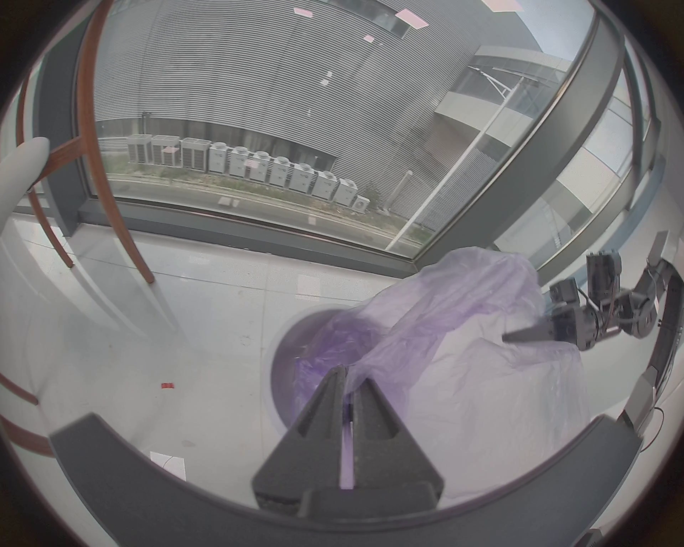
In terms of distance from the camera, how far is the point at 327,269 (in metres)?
0.653

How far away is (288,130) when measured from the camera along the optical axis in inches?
14.59

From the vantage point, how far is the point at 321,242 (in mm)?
645

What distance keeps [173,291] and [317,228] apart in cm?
47.8

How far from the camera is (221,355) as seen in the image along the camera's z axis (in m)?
0.354

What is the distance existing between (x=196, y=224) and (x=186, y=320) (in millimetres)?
285

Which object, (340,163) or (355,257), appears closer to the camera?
(340,163)

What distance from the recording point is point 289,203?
21.06 inches

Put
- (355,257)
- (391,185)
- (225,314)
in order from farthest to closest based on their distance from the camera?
(355,257) > (391,185) > (225,314)

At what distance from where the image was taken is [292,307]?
0.509 metres

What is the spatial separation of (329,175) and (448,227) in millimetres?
519

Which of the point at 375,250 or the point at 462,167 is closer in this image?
the point at 462,167

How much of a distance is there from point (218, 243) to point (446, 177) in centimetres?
75.9

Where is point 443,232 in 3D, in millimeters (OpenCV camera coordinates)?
(423, -170, 702)

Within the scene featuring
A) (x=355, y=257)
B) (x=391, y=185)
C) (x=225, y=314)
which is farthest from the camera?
(x=355, y=257)

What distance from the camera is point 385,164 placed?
1.551ft

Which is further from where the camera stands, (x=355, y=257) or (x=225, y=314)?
(x=355, y=257)

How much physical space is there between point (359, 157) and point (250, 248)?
419 mm

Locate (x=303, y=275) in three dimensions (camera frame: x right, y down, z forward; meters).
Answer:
(-0.122, 0.005, 0.592)

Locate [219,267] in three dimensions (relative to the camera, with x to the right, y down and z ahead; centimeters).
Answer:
(-34.8, -1.5, 47.2)

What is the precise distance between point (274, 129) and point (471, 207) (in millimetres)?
704

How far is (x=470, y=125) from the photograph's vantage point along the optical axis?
1.252 feet

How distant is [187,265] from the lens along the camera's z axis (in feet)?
1.399
